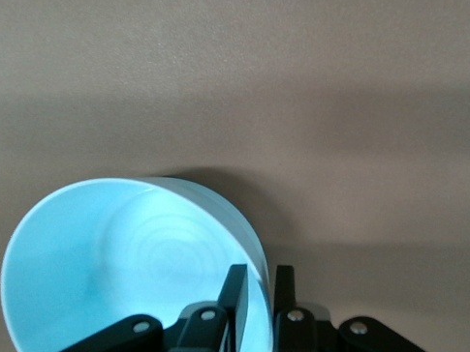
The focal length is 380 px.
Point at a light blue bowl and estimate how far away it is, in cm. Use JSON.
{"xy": [109, 249], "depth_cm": 18.0}
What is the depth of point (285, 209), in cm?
18.3
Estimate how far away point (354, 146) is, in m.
0.17
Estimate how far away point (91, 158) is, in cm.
19.2
